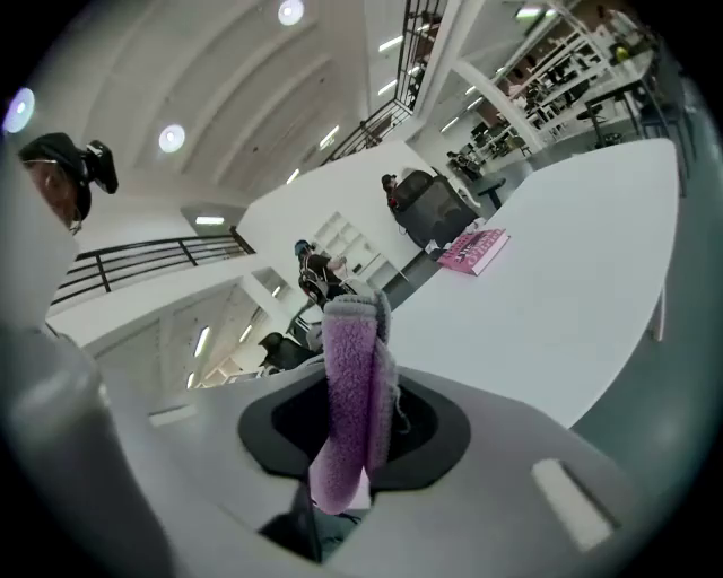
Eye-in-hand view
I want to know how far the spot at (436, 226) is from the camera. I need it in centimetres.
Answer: 115 centimetres
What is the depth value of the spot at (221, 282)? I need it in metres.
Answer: 2.45 metres
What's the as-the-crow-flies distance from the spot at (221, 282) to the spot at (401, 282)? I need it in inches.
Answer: 130 inches
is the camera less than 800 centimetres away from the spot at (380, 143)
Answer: yes
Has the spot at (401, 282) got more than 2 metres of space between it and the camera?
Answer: yes
